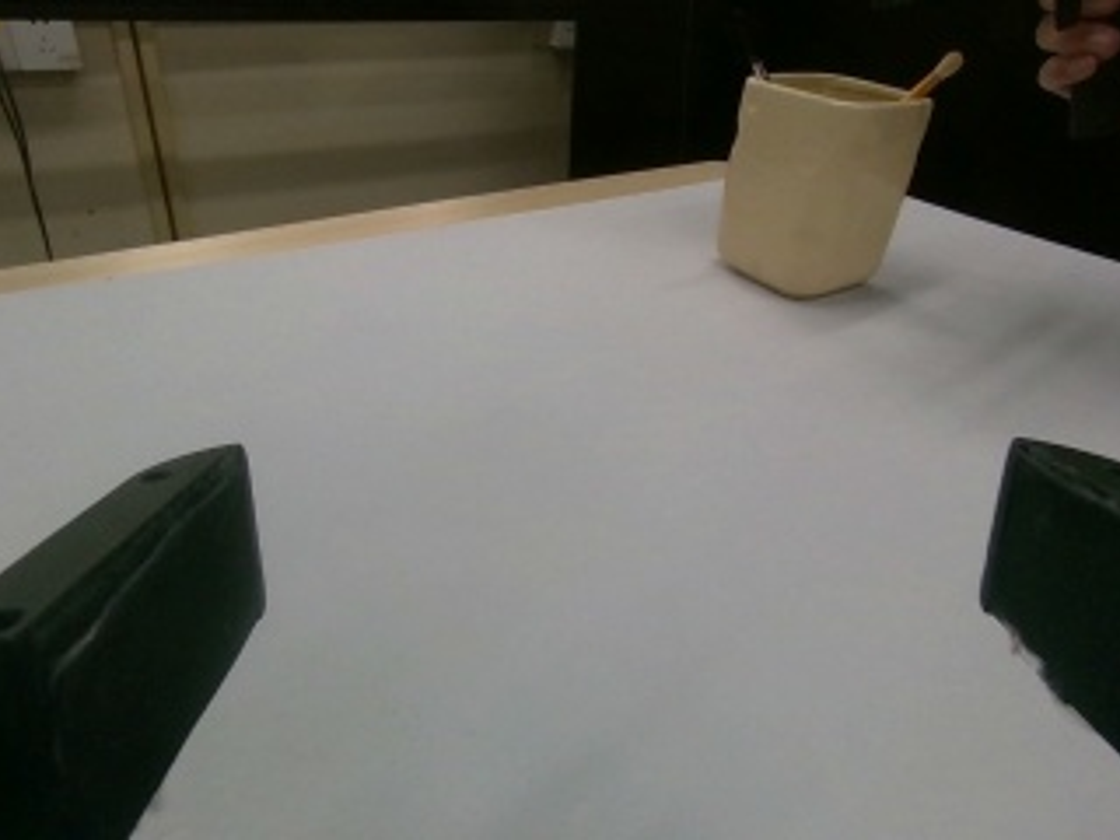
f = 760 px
> left or right: which way does the pale beige cup go to reach the wall socket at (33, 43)? Answer in JSON.
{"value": "left"}
> quick depth q: does the wall socket need to go farther from the cam or closer to the cam to get to the pale beige cup? Answer in JSON.
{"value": "closer"}
> For grasp planning: is the width of the pale beige cup more than 40 mm? Answer in JSON.
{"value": true}
